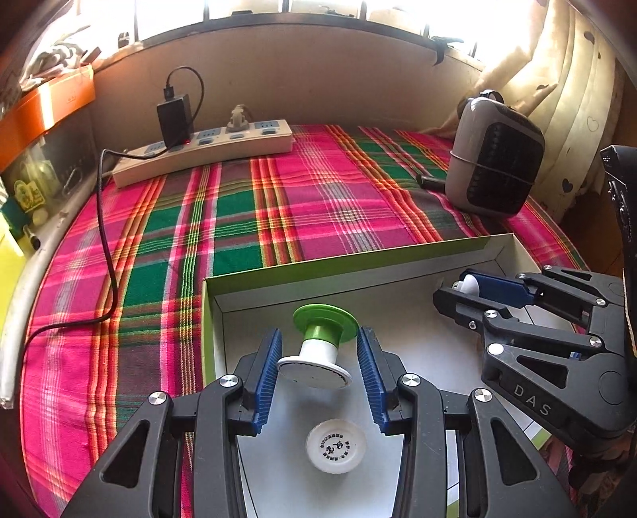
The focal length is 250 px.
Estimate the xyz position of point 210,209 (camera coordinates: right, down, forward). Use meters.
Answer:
(-0.099, -0.057, 0.204)

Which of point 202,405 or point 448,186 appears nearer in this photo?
point 202,405

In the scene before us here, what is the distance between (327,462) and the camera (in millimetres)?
79

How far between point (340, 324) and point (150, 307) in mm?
128

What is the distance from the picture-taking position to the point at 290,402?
4.41 inches

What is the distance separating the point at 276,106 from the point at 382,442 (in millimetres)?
473

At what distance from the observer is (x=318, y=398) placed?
114 millimetres

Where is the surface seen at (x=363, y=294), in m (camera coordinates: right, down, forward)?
(0.029, 0.015, 0.156)

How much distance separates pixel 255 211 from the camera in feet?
0.665

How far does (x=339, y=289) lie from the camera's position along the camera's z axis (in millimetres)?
151

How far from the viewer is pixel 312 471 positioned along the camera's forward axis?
0.089 meters

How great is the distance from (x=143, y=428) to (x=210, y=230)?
0.538 feet

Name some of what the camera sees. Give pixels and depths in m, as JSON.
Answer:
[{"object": "green-topped spool", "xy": [320, 342], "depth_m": 0.105}, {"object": "box", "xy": [350, 266], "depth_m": 0.138}, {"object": "bottle cap", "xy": [335, 445], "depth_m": 0.085}]

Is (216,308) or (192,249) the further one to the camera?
(192,249)

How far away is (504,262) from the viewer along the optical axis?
0.573ft

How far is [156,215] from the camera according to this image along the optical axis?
0.650ft

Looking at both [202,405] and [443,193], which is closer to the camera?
[202,405]

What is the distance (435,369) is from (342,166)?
0.772 feet
